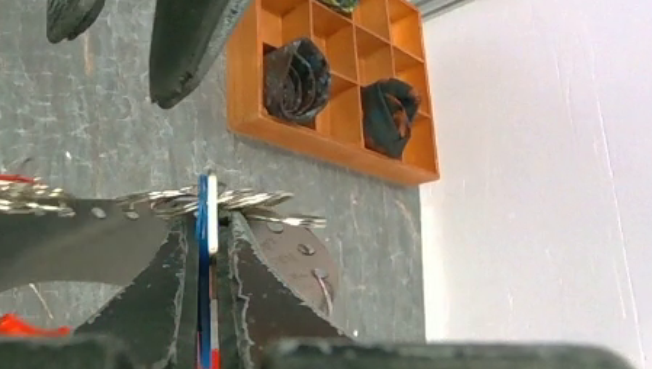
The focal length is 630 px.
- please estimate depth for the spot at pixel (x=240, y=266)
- Looks like 10.7 cm.
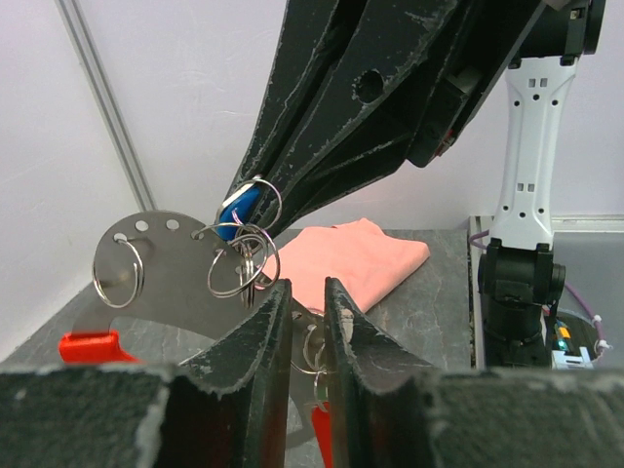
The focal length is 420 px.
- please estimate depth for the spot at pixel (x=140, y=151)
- Looks like 94.2 cm.
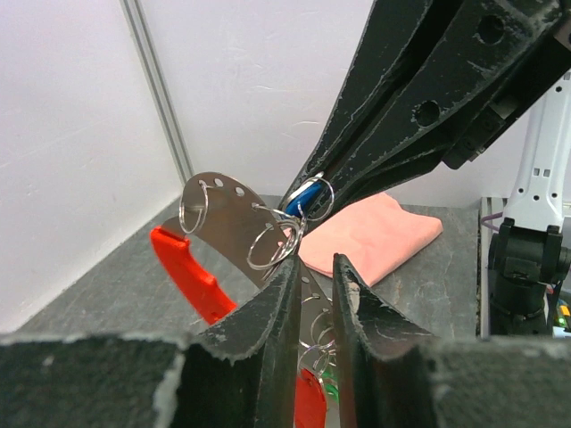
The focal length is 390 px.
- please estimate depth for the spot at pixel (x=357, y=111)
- Looks like 14.3 cm.
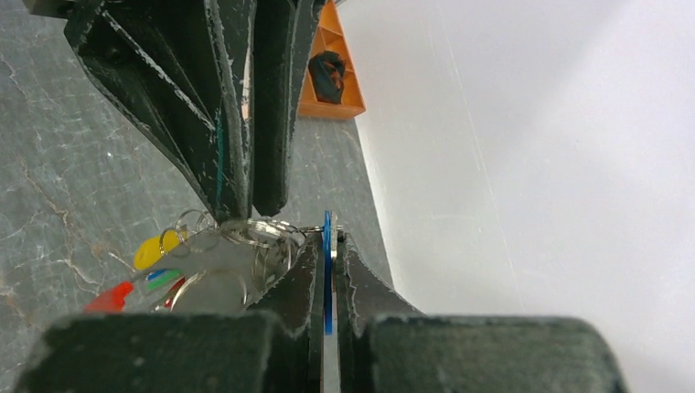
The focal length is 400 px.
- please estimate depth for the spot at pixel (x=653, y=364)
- Looks like 62.3 cm.
